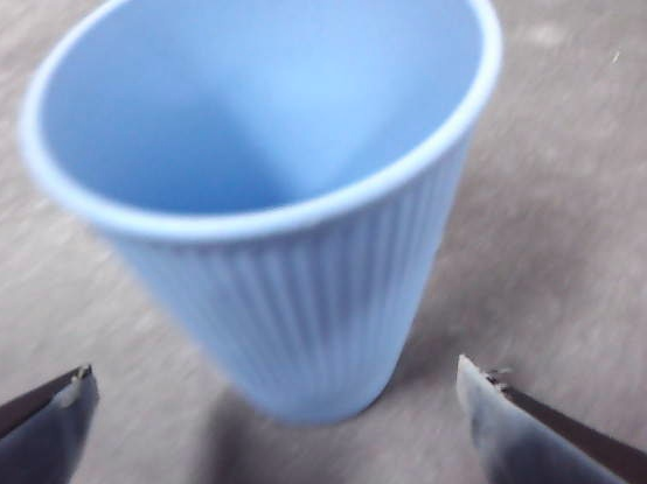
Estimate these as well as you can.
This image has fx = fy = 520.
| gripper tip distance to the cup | 2.5 in. |
